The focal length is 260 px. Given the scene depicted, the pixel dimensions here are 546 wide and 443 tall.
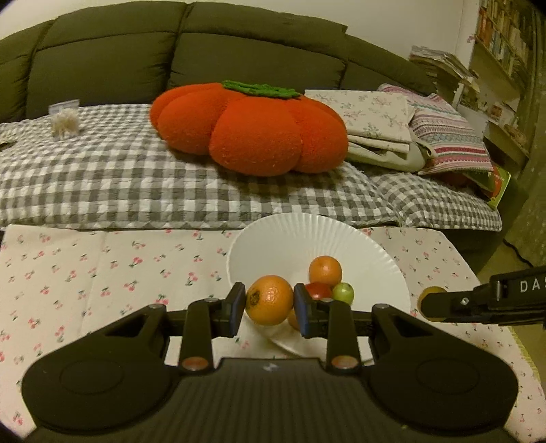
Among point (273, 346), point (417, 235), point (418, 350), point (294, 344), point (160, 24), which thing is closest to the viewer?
point (418, 350)

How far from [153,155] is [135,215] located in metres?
0.106

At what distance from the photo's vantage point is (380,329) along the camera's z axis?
0.078 meters

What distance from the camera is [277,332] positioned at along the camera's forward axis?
0.208 m

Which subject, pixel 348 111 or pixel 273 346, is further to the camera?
pixel 348 111

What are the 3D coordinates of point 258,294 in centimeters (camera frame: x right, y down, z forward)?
(-0.7, 3.9, 14.9)

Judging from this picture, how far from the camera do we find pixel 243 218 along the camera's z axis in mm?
352

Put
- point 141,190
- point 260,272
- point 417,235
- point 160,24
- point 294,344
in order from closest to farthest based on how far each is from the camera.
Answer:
point 294,344
point 260,272
point 141,190
point 417,235
point 160,24

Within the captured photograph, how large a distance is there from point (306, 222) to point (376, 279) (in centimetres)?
12.3

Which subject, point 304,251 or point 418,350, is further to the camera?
point 304,251

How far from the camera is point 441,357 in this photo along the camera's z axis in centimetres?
5.3

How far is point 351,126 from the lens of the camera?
57.0cm

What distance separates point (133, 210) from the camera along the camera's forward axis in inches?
12.05

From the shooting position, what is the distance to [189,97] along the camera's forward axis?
13.09 inches

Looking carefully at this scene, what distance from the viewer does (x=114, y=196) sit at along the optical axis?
0.983 feet

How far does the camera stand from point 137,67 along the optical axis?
60.6 cm

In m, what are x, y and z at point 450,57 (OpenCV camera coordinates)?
(0.836, -0.797, 0.739)

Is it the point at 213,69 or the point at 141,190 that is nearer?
the point at 141,190

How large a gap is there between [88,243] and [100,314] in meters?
0.116

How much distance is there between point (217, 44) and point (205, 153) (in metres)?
0.593

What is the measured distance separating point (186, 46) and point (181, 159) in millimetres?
590

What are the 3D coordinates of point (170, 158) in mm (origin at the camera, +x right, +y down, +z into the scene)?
(-153, -109, 359)

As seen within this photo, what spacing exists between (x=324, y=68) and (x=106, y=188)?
0.792 m
